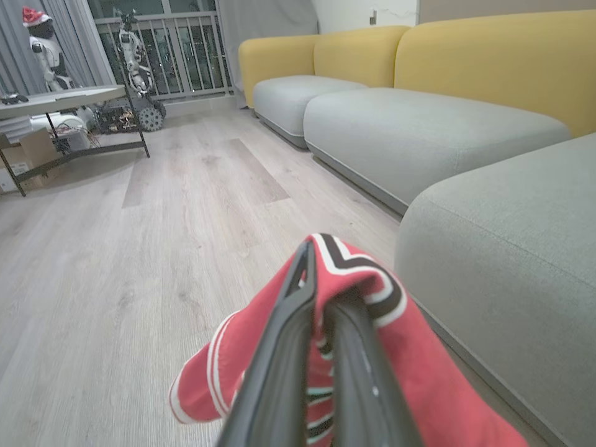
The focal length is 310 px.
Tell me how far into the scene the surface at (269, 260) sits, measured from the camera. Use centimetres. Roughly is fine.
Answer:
Looks like 103 cm.
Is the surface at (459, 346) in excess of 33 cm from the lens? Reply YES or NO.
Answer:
YES.
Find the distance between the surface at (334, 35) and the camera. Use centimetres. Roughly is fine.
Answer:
Approximately 239 cm.
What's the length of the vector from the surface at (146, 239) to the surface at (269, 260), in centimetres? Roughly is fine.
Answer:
Approximately 54 cm.
